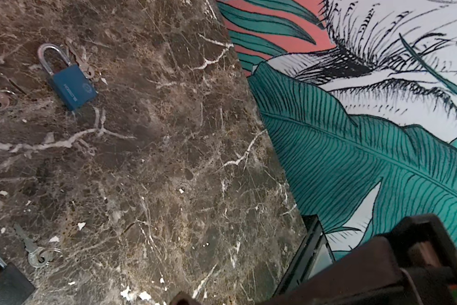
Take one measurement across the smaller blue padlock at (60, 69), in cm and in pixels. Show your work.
Real size: about 7.0 cm
Opposite edges: (43, 44), (84, 103)
Size in the image = sqrt((84 - 43)^2 + (103 - 44)^2) = 72 px
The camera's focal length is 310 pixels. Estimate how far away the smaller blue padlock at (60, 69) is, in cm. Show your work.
Depth = focal length * real size / size in the image = 310 * 7.0 / 72 = 30.1 cm
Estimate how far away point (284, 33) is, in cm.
65.8
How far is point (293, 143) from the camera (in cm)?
73.0
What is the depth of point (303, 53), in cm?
65.2
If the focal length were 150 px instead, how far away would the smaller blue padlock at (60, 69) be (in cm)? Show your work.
Depth = focal length * real size / size in the image = 150 * 7.0 / 72 = 14.6 cm
